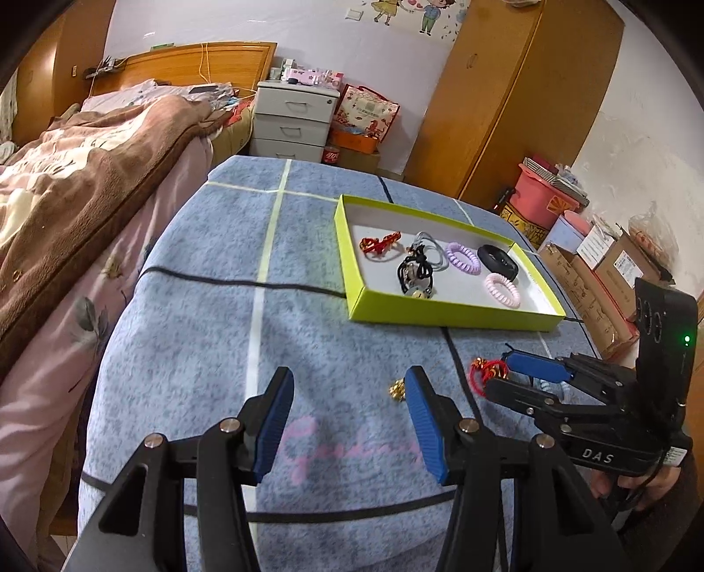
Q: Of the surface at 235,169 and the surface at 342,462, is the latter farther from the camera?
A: no
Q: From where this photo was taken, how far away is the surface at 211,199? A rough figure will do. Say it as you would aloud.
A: twenty-six centimetres
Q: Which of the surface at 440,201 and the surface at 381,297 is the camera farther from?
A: the surface at 440,201
